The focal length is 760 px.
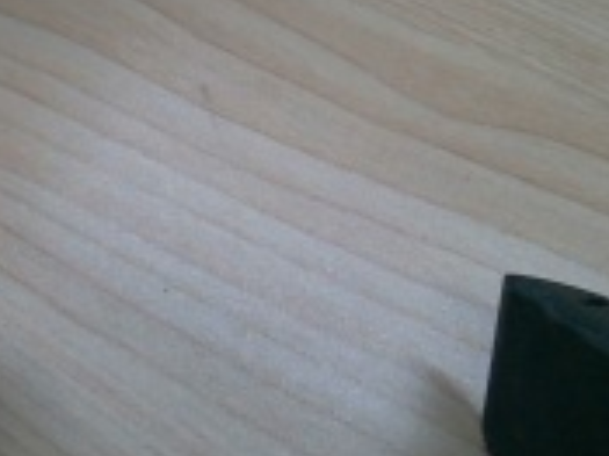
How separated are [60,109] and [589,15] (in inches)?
3.98

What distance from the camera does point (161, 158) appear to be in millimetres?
124

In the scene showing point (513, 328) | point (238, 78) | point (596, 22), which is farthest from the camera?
point (596, 22)

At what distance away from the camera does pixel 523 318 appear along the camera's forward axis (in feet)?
0.282

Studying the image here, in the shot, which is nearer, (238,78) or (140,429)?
(140,429)

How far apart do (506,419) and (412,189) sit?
0.044 meters

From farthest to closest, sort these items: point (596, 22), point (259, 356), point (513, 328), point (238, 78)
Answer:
point (596, 22) > point (238, 78) > point (259, 356) > point (513, 328)

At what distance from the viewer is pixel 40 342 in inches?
4.06

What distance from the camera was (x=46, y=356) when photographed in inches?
4.02

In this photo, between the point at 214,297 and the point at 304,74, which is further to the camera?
the point at 304,74

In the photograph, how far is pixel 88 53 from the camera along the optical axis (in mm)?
133

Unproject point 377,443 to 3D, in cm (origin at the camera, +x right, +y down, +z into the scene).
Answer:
(0.9, 2.9, 10.5)

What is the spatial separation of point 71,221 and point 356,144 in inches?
1.95

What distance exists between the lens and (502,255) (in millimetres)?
126

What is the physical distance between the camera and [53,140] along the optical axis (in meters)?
0.122

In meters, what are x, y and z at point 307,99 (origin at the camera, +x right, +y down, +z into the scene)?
(0.000, -0.022, 0.136)

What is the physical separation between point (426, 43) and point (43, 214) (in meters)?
0.077

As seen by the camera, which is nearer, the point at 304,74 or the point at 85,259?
the point at 85,259

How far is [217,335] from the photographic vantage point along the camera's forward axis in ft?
0.358

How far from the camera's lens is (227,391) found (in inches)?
4.13

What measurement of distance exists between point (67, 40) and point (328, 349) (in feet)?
0.240

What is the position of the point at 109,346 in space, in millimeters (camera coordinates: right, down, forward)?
(-28, 17, 105)

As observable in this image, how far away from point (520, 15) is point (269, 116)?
5.5 centimetres
